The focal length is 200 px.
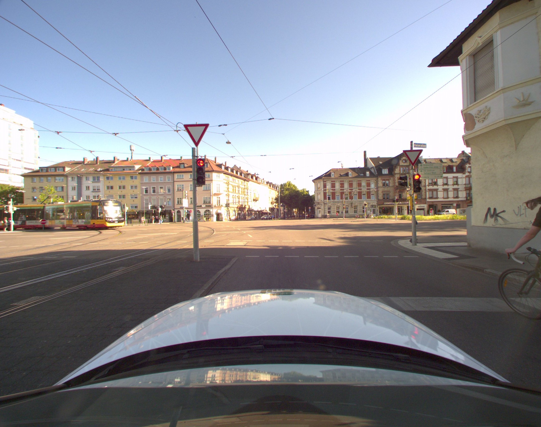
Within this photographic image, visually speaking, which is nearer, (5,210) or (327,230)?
(327,230)

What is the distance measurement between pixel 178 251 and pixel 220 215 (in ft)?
174

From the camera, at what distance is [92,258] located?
708cm

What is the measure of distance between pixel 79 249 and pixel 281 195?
60447 mm

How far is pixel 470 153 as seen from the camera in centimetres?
743

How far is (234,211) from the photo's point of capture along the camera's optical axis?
67.3 metres

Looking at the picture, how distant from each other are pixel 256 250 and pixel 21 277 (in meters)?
6.27

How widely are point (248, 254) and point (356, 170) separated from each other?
6093 cm

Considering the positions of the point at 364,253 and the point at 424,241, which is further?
the point at 424,241

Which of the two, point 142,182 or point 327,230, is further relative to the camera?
point 142,182

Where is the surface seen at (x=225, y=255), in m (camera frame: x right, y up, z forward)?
(-1.69, -1.49, 7.08)

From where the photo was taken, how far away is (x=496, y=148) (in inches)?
260

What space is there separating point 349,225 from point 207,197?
152ft

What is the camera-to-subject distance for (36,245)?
1135 cm

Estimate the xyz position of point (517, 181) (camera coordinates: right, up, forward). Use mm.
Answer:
(7345, 918, 6125)

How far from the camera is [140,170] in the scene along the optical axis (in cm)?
5887

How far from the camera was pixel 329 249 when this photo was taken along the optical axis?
27.4 ft

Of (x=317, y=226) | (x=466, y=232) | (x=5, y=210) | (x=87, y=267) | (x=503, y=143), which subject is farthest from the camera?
(x=5, y=210)

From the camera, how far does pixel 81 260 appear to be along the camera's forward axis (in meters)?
6.53

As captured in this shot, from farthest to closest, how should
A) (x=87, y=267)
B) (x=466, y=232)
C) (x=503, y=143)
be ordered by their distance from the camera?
(x=466, y=232) → (x=503, y=143) → (x=87, y=267)

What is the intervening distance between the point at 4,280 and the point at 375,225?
74.1 feet

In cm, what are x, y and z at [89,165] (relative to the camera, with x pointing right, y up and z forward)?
(-5715, 1427, 6246)

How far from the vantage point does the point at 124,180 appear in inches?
2303
